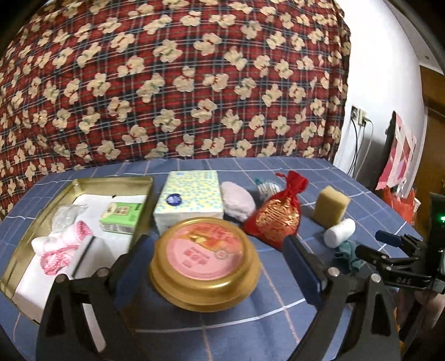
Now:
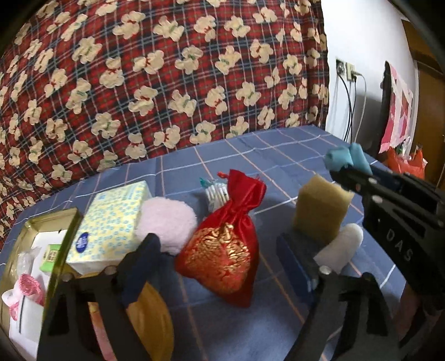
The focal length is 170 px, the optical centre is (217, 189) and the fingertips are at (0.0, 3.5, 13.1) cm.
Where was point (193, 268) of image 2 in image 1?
[262, 224]
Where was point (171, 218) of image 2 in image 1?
[243, 195]
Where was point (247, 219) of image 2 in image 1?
[297, 198]
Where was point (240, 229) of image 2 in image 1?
[294, 202]
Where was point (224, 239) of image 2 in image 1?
[287, 205]
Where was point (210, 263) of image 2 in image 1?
[277, 218]
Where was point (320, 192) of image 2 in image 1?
[332, 194]
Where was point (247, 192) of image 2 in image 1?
[299, 182]
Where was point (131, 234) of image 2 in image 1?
[220, 199]
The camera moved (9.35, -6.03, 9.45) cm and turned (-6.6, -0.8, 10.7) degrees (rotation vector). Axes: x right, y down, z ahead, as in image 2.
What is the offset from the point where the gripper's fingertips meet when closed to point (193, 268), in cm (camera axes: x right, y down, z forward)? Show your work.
Same point in image 1: (262, 224)
Lens distortion: small
Corrected for the turn = (262, 224) rotated by (6.6, 0.8, -10.7) degrees = (268, 195)
Shift in x = 268 - 193 = 75 px
Pixels from centre = 268 - 217 = 51 px
Depth = (focal length * move right - pixels from centre * move ahead) / shift = (170 * 9.35 - 51 * 9.45) / 75 = (1589.5 - 481.95) / 75 = 1107.55 / 75 = 14.8 cm
Right of the camera ~ -2.3 cm
Down from the camera ~ 7.5 cm
From the fingertips = (right, down, depth) - fingertips = (-2.3, 7.5, 14.8) - (0.0, 3.5, 13.1) = (-2.3, 4.0, 1.7) cm
Would the fingertips close on that exact spot? no
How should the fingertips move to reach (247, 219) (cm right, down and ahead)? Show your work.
Same point in image 1: (297, 198)
Lens distortion: small
Corrected for the turn = (297, 198) rotated by (6.6, 0.8, -10.7) degrees = (299, 163)
Shift in y = 163 - 219 = -56 px
Pixels from centre = 163 - 189 = -26 px
Depth = (focal length * move down - pixels from centre * move ahead) / shift = (170 * (-6.03) - (-26) * 9.45) / (-56) = (-1025.1 - (-245.7)) / (-56) = -779.4 / (-56) = 13.9 cm
Right of the camera = (x - centre x) * depth / focal length = (247 - 217) * 13.9 / 170 = 2.5 cm
Down from the camera = (y - centre y) * depth / focal length = (219 - 189) * 13.9 / 170 = 2.5 cm
From the fingertips = (right, down, depth) - fingertips = (2.5, 2.5, 13.9) - (0.0, 3.5, 13.1) = (2.5, -1.0, 0.8) cm
Would the fingertips close on that exact spot? maybe
